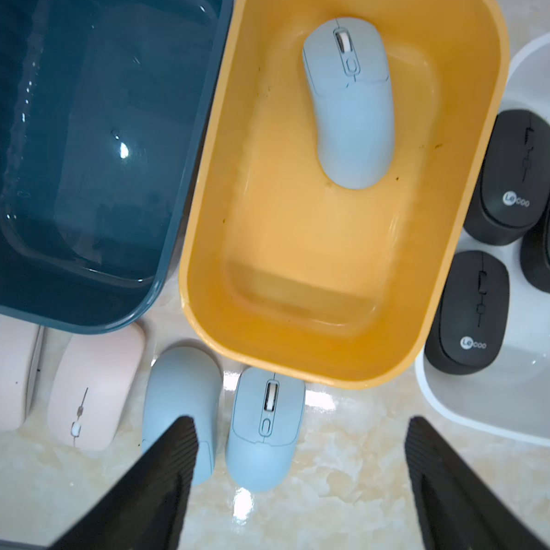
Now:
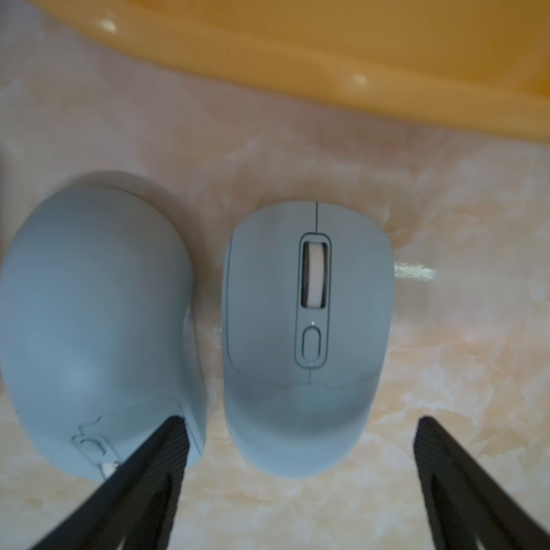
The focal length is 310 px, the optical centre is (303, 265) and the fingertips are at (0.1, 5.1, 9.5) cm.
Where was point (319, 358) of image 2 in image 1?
[268, 432]
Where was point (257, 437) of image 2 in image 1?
[238, 468]
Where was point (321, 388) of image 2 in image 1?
[268, 445]
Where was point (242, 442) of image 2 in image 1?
[231, 471]
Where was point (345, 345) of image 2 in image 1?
[280, 428]
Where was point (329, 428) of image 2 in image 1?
[270, 465]
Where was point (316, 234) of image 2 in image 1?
[274, 380]
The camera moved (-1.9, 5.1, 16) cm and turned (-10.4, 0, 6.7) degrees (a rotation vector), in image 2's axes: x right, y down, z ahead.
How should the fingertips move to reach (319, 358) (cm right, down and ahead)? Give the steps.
Same point in image 1: (268, 432)
Lens distortion: small, but non-square pixels can throw off triangulation
Depth by eye ~ 9.4 cm
Right of the camera ~ 0.5 cm
Down from the camera ~ 2.6 cm
Offset = (right, down, depth) - fingertips = (0.5, 2.6, 9.4) - (0.1, 5.1, 9.5) = (0.4, -2.5, -0.1) cm
Between the fingers? no
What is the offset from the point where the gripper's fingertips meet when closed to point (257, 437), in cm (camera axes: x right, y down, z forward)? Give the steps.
Same point in image 1: (238, 468)
Lens distortion: small, but non-square pixels can throw off triangulation
Depth by eye ~ 10.4 cm
Right of the camera ~ -1.5 cm
Down from the camera ~ 5.4 cm
Offset = (right, down, depth) - fingertips = (-1.5, 5.4, 10.4) - (0.1, 5.1, 9.5) = (-1.6, 0.3, 0.9) cm
Between the fingers? maybe
